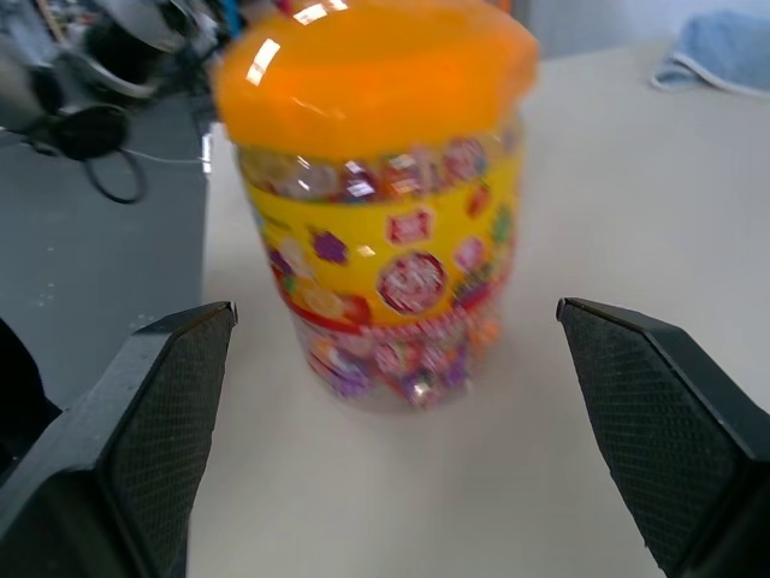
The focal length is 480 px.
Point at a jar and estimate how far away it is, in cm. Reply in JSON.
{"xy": [385, 241], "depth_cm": 18.4}
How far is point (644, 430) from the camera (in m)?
0.070
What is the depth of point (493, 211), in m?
0.201
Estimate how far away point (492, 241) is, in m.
0.210
